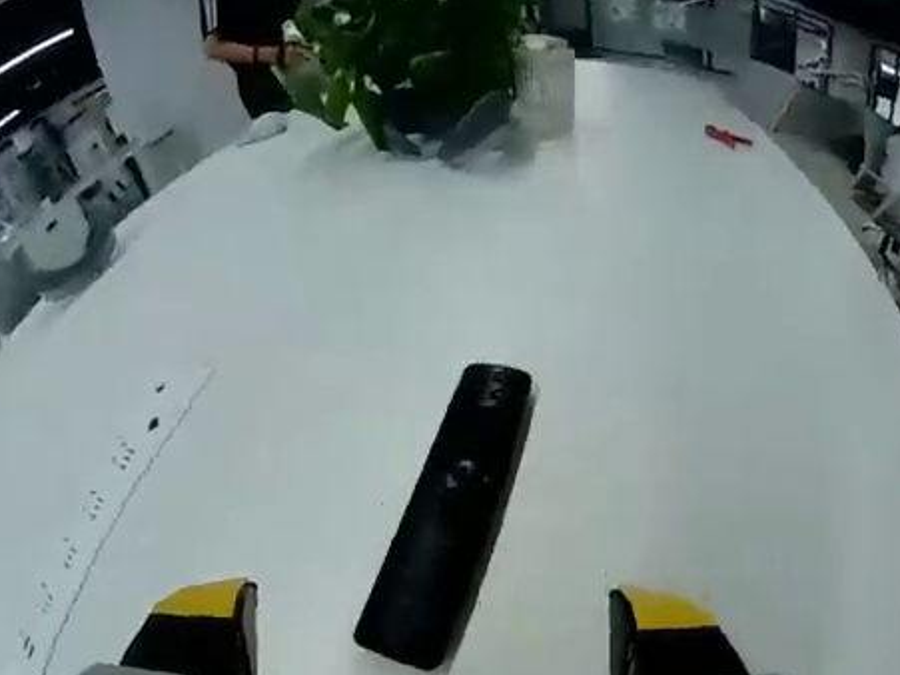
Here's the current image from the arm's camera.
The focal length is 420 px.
Q1. Is the socket strip farther from the camera than the white pot, or is it the other way around?
A: the socket strip B: the white pot
A1. B

Q2. The potted plant at [416, 36] and the white pot at [545, 76]: distance?
A: 7 inches B: 4 inches
A2. A

Q3. Who's farther from the camera here, the white table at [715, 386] or the black remote control?
A: the black remote control B: the white table
A3. B

Q4. Check whether the width of the black remote control is under 0.82 inches.
A: No B: Yes
A4. A

